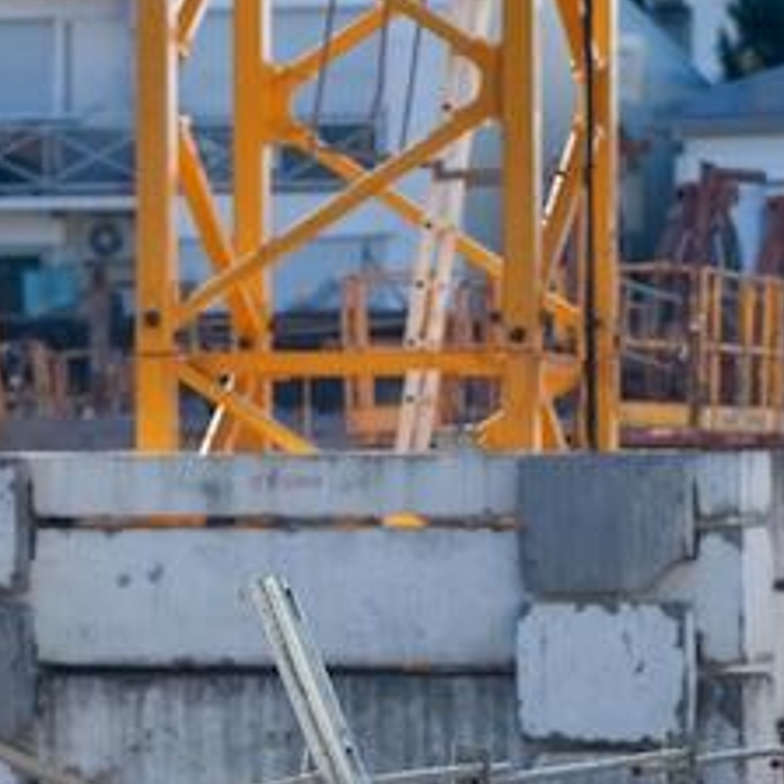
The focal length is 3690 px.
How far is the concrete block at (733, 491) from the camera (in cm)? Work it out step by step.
Edge pixels: (695, 486), (772, 486)
Actual span ≈ 31.4 cm
Span in pixels = 772 - 695 = 77 px
Distance from the camera = focal length × actual span / span in pixels = 3690 × 31.4 / 77 = 1504.8 cm
